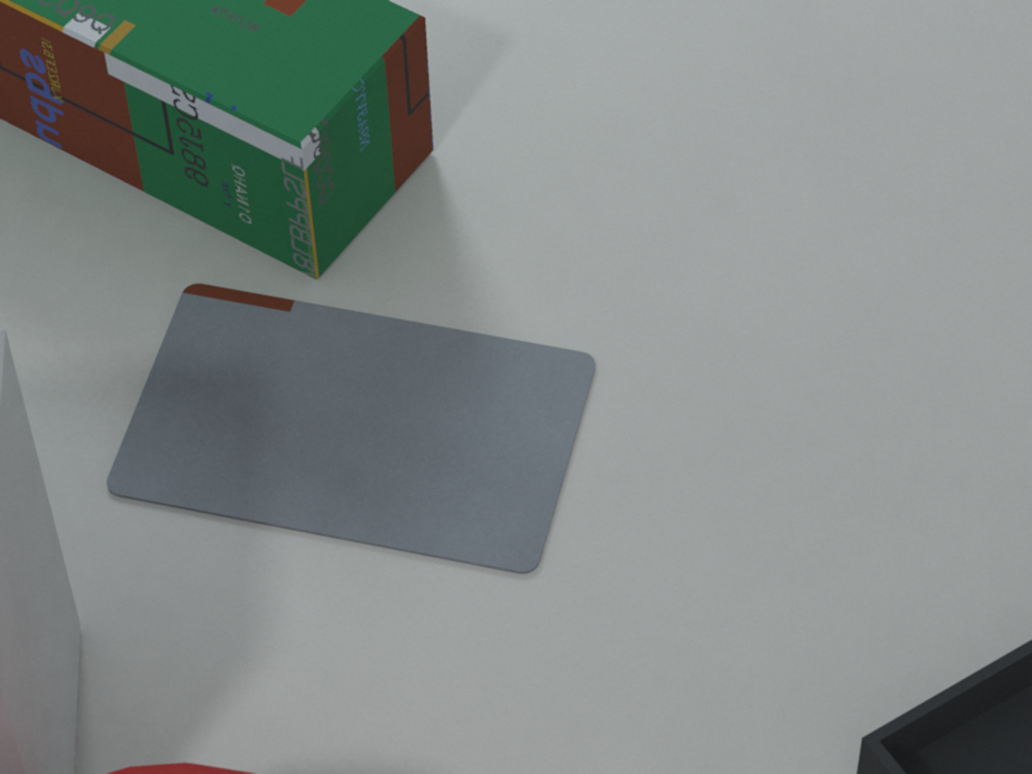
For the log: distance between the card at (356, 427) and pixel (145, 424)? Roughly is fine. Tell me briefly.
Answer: From the card at (356, 427) to pixel (145, 424) it is 0.04 m.
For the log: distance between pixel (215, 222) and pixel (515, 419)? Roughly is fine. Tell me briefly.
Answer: From pixel (215, 222) to pixel (515, 419) it is 0.08 m.
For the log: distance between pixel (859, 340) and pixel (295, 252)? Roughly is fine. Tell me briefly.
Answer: From pixel (859, 340) to pixel (295, 252) it is 0.12 m.
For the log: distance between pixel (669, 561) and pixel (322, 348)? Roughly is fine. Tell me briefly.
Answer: From pixel (669, 561) to pixel (322, 348) it is 0.09 m.
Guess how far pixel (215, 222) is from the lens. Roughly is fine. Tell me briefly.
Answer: Measured from the camera, pixel (215, 222) is 0.60 m away.
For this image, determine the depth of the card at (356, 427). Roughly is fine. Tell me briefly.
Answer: The card at (356, 427) appears at a camera distance of 0.57 m.
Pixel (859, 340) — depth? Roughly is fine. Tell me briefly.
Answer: Pixel (859, 340) sits 0.58 m from the camera.
